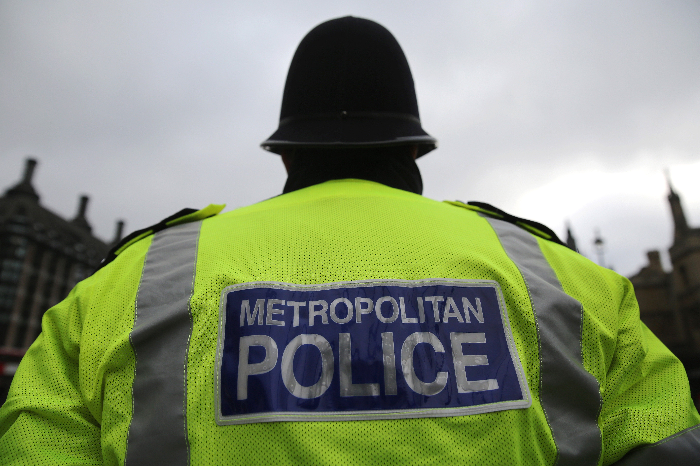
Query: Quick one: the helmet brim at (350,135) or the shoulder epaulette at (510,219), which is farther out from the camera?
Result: the helmet brim
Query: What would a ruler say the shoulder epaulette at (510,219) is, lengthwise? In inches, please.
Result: 5.9 in
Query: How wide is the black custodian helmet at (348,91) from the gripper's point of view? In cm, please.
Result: 19.4 cm
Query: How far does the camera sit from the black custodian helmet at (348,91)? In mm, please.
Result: 779 mm
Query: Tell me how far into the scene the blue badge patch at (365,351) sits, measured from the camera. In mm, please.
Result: 469 mm
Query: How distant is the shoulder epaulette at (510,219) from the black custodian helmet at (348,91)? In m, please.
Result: 0.311 m
